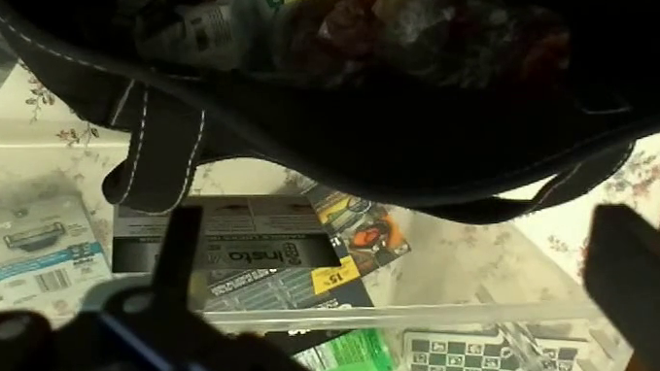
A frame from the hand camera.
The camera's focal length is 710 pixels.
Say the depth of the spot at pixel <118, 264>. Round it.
About 45 centimeters.
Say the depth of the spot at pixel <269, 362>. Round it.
About 9 centimeters.
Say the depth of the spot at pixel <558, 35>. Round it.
About 50 centimeters.
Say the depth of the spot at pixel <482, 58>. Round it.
About 52 centimeters.
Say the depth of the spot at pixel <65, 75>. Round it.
About 40 centimeters.
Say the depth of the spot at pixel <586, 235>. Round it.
About 81 centimeters.
